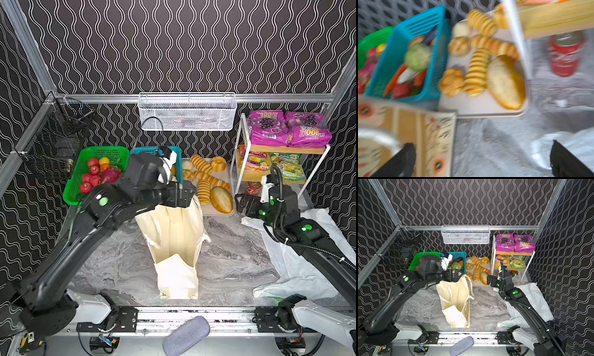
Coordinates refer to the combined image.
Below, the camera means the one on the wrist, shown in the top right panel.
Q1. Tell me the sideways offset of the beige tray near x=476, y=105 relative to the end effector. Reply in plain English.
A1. Roughly 1.6cm left.

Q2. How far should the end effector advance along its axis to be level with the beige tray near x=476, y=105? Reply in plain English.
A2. 24.6cm more.

